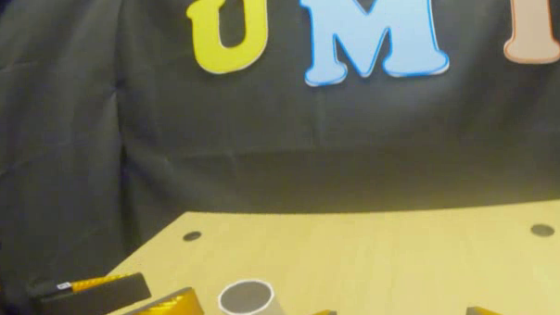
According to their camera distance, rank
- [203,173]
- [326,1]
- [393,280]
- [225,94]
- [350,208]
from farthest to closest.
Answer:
1. [203,173]
2. [225,94]
3. [350,208]
4. [326,1]
5. [393,280]

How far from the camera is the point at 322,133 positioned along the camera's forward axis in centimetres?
75.4

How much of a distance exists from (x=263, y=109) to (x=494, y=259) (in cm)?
69.4

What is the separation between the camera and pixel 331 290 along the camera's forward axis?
0.436 m

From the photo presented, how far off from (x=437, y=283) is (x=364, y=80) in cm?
52.1

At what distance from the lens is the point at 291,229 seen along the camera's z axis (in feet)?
2.286

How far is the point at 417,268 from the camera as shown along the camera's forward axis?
0.436 metres

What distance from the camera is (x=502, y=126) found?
0.517 meters

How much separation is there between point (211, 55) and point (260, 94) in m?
0.238

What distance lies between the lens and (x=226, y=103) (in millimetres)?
873

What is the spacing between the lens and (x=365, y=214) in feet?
2.289

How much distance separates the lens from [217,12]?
2.712 feet

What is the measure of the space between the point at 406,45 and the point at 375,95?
15.2 cm

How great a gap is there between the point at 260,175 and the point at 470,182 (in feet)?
1.903

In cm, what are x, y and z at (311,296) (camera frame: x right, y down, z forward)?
(3.5, 24.8, 43.1)

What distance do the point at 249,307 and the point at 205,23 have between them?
875 millimetres

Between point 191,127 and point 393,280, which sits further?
point 191,127

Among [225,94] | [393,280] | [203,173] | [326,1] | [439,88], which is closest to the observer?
[393,280]

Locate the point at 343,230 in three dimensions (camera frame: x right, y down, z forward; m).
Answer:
(0.137, 0.186, 0.641)

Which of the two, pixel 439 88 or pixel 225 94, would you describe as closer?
pixel 439 88

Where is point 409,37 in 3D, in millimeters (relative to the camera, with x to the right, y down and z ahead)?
(262, -313, 574)

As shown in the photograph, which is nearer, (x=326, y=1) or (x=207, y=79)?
(x=326, y=1)

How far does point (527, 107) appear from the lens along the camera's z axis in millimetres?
476
